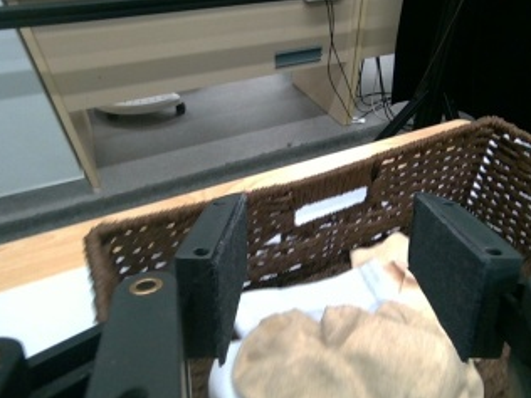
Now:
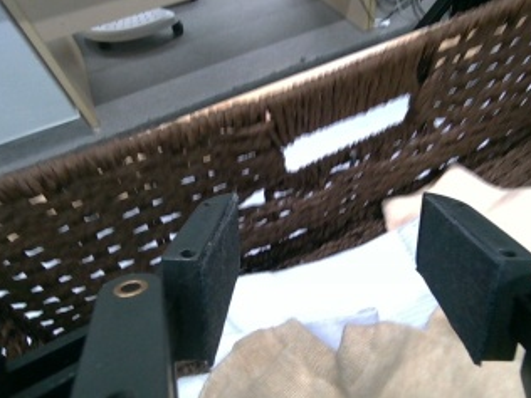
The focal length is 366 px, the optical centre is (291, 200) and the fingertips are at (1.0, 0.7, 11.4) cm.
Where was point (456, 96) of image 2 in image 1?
[394, 189]
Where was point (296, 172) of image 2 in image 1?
[300, 225]
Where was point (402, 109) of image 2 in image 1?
[362, 195]
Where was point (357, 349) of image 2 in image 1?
[332, 317]
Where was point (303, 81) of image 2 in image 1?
[309, 176]
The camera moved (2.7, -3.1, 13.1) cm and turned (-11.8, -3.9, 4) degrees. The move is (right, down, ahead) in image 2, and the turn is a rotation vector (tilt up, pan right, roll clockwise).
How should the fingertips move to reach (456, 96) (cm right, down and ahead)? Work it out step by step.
Same point in image 1: (394, 189)
Lens distortion: small
Corrected for the turn = (394, 189) rotated by (11.8, 3.9, -4) degrees = (421, 102)
Parallax in x = 421 - 456 = -35 px
Pixels from centre = 421 - 291 = 130 px
Depth = (focal length * move right - pixels from centre * move ahead) / parallax = (366 * 2.7 - 130 * 13.1) / (-35) = (988.2 - 1703) / (-35) = -714.8 / (-35) = 20.4 cm
Right of the camera = (x - centre x) * depth / focal length = (456 - 291) * 20.4 / 366 = 9.2 cm
Down from the camera = (y - centre y) * depth / focal length = (96 - 200) * 20.4 / 366 = -5.8 cm
From the fingertips = (right, down, depth) - fingertips = (9.2, -5.8, 20.4) - (1.0, 0.7, 11.4) = (8.2, -6.5, 9.0) cm
Between the fingers? no
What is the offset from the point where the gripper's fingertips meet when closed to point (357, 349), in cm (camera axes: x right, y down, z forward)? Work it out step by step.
Same point in image 1: (332, 317)
Lens distortion: small
Corrected for the turn = (332, 317) rotated by (11.8, 3.9, -4) degrees = (361, 235)
Parallax in y = 235 - 349 = -114 px
Pixels from centre = 235 - 200 = 35 px
Depth = (focal length * move down - pixels from centre * move ahead) / parallax = (366 * (-3.1) - 35 * 13.1) / (-114) = (-1134.6 - 458.5) / (-114) = -1593.1 / (-114) = 14.0 cm
Right of the camera = (x - centre x) * depth / focal length = (357 - 291) * 14.0 / 366 = 2.5 cm
Down from the camera = (y - centre y) * depth / focal length = (349 - 200) * 14.0 / 366 = 5.7 cm
From the fingertips = (right, down, depth) - fingertips = (2.5, 5.7, 14.0) - (1.0, 0.7, 11.4) = (1.5, 5.0, 2.6) cm
Between the fingers? no
